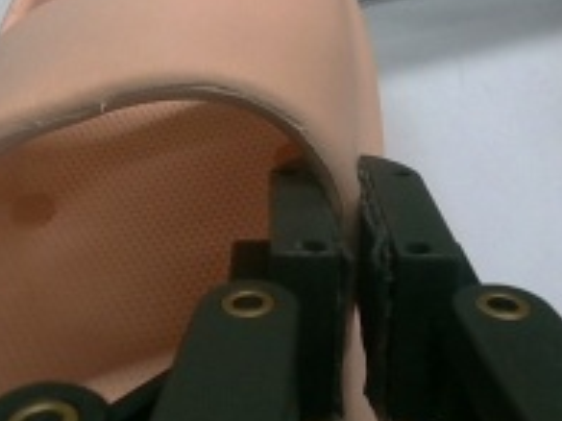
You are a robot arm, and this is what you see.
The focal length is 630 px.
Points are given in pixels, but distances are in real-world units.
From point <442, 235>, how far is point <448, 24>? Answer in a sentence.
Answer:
The segment joining point <442, 235> and point <448, 24> has a length of 18.0 centimetres.
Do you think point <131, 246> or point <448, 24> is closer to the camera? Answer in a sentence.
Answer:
Comparing how far point <131, 246> and point <448, 24> are from the camera, the nearer is point <131, 246>.
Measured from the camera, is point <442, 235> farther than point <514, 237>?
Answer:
No
